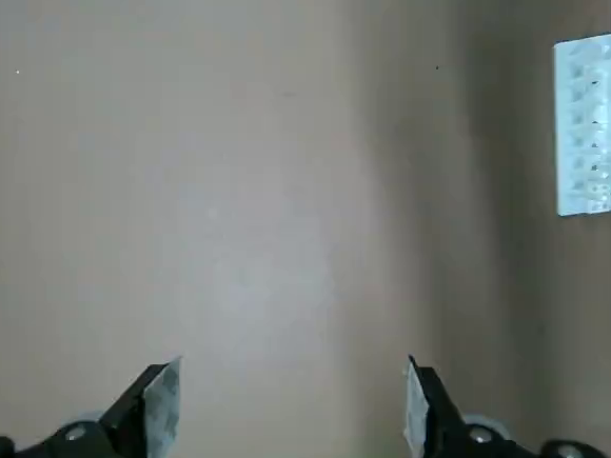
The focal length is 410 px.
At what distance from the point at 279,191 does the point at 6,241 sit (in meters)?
0.402

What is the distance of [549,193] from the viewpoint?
1.784 ft

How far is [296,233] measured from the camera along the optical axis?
1.877 ft

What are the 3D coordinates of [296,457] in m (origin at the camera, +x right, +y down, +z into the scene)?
(-0.014, 0.366, 0.642)

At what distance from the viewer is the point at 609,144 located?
1.671ft

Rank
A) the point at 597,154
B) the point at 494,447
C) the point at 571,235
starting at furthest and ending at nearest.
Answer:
the point at 571,235 → the point at 597,154 → the point at 494,447

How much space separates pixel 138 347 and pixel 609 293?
694mm

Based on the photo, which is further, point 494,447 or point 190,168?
point 190,168

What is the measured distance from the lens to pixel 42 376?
2.080ft

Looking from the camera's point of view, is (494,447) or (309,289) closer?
(494,447)

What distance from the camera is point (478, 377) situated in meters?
0.600

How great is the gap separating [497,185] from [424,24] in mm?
230

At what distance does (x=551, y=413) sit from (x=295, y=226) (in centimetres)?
48.6

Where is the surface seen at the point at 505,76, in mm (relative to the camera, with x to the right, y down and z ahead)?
(256, -196, 519)

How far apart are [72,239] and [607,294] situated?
77.0cm

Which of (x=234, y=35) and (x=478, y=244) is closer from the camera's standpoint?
(x=234, y=35)

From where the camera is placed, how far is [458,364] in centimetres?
59.8

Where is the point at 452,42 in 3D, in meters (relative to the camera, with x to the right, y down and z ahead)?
(0.186, -0.236, 0.516)

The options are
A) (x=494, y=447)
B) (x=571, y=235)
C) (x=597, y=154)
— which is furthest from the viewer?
(x=571, y=235)

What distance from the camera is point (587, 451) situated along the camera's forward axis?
0.085 metres

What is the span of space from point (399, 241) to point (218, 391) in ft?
1.173

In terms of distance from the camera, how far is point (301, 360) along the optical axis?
1.999ft

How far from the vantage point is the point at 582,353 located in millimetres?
585
